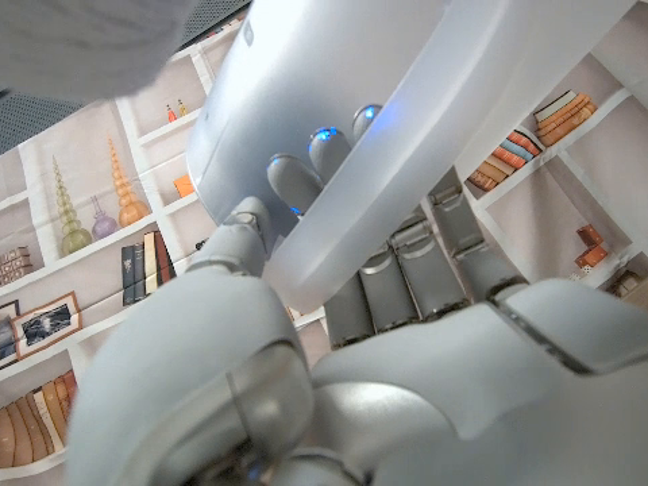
Looking through the camera, the spot at <56, 112> is about 50 in away.
In terms of distance to the camera, between the spot at <597, 253> and the spot at <186, 204> the larger belongs to the spot at <186, 204>.
The spot at <303, 146> is at a depth of 5 in.
The distance from the camera to the spot at <8, 382> is 21 in.
Between the spot at <335, 120> and the spot at <513, 234>, the one more in the foreground is the spot at <335, 120>.
The distance of the spot at <8, 382> from the spot at <303, 146> is about 28 in.
